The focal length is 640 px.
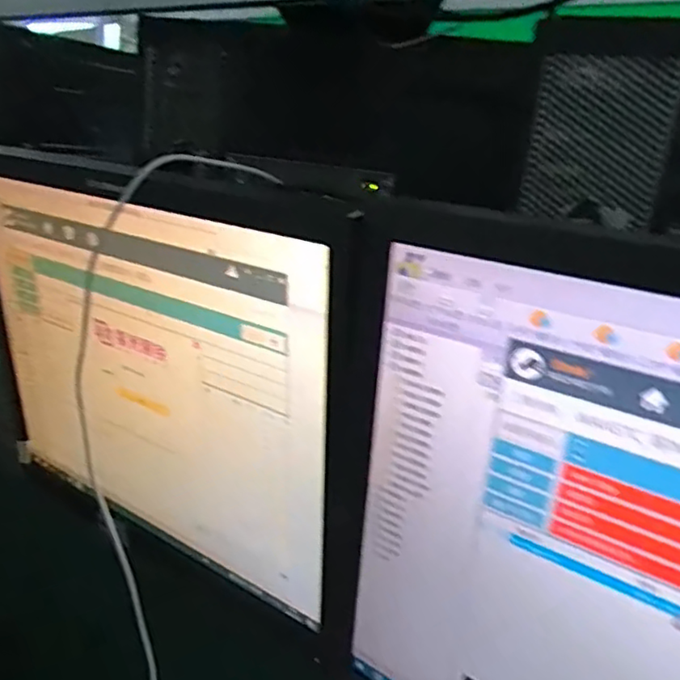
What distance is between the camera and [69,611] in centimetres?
80.5

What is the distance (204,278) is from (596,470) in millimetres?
240

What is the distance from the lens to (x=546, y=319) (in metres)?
0.277

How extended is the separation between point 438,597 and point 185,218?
0.260 metres

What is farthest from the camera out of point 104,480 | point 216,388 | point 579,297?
point 104,480

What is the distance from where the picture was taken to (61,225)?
0.461 m

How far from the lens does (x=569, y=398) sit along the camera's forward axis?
11.09 inches

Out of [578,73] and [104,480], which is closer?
[578,73]

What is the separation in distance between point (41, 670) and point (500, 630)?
0.682 meters

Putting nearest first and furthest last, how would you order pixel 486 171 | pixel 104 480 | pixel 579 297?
pixel 579 297 < pixel 104 480 < pixel 486 171

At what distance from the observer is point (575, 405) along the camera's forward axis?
0.922 ft

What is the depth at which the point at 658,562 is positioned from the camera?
27.8cm

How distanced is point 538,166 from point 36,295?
390 millimetres

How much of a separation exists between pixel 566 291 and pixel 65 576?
791 mm

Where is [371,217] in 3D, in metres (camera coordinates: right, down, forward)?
(0.015, -0.059, 0.308)

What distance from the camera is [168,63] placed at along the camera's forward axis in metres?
0.610

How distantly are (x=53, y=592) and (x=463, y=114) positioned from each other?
75.8cm

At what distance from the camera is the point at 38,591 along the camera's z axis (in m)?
0.815

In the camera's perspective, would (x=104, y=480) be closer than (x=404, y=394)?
No

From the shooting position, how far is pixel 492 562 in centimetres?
32.8

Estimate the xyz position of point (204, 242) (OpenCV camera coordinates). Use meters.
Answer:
(-0.080, -0.058, 0.380)

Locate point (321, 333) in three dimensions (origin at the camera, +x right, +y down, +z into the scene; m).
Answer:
(-0.010, -0.003, 0.349)

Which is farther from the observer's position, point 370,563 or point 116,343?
point 116,343
